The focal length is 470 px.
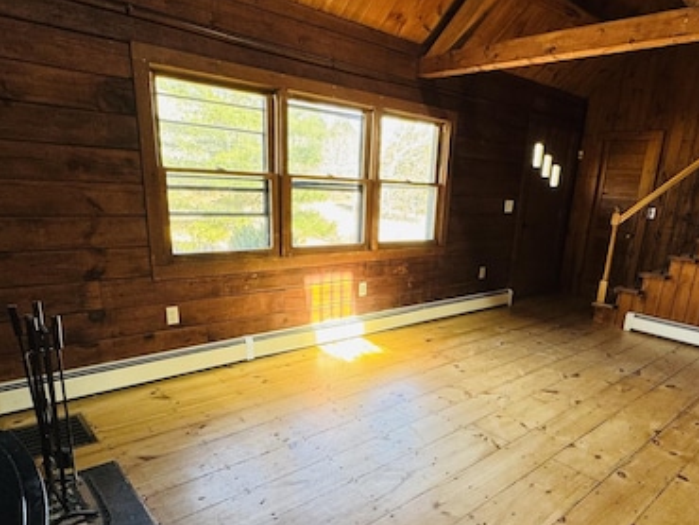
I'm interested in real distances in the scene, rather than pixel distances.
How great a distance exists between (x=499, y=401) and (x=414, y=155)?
2438 millimetres

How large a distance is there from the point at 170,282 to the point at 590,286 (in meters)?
4.94

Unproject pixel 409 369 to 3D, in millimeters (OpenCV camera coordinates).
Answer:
(444, 790, 3287)

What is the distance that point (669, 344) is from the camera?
3.89 meters

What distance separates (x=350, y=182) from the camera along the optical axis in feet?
12.7

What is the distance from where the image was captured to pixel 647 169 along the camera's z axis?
5.20m

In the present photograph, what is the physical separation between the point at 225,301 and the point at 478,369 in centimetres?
185

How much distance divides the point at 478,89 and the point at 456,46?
71cm

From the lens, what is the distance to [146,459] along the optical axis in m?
2.20

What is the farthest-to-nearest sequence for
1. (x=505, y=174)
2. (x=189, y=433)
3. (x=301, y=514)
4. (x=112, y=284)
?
(x=505, y=174), (x=112, y=284), (x=189, y=433), (x=301, y=514)

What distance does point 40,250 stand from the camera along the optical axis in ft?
8.94

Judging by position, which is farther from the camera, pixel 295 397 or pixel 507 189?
pixel 507 189

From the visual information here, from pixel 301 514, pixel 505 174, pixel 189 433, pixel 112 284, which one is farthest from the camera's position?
pixel 505 174

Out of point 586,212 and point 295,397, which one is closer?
point 295,397

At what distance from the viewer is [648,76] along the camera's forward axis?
205 inches

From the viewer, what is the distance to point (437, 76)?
407cm

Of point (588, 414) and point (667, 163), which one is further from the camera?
point (667, 163)

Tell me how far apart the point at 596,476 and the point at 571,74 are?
4542 millimetres

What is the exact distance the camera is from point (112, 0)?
2.83 metres

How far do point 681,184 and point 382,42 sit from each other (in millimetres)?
3600

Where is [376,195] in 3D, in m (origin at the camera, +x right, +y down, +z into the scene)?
(0.26, -0.51, 4.00)

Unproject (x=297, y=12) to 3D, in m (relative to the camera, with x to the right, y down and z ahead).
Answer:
(-0.29, -1.57, 3.40)

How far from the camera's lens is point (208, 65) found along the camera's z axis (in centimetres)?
310
